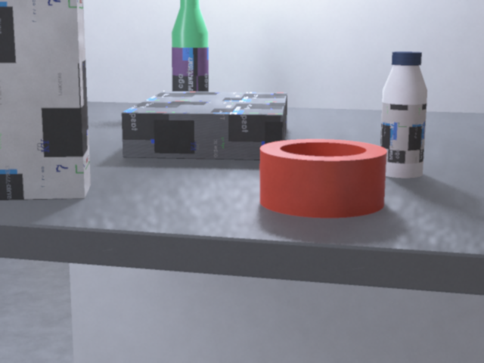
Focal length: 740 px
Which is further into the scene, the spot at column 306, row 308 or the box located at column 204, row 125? spot at column 306, row 308
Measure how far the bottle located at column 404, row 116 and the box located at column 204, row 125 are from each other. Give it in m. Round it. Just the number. 0.23
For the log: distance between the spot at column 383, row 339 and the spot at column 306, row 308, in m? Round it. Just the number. 0.16
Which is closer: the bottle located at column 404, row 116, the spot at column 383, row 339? bottle located at column 404, row 116
